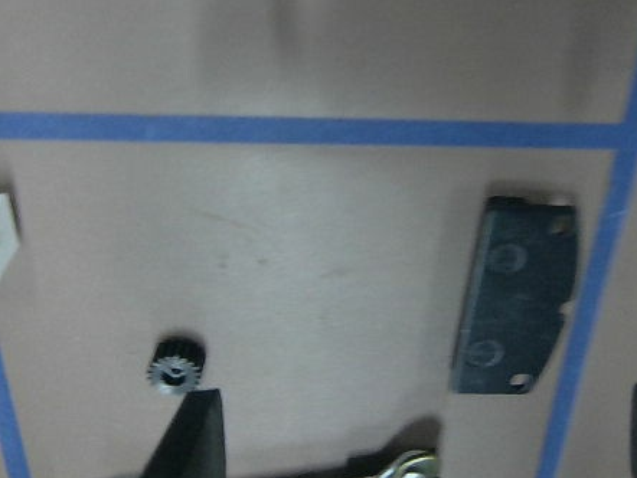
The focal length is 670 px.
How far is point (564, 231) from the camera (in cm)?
24.7
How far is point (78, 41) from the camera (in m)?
0.21
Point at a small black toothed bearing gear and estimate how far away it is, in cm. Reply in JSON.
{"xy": [176, 364], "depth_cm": 26.2}
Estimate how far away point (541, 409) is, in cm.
29.6
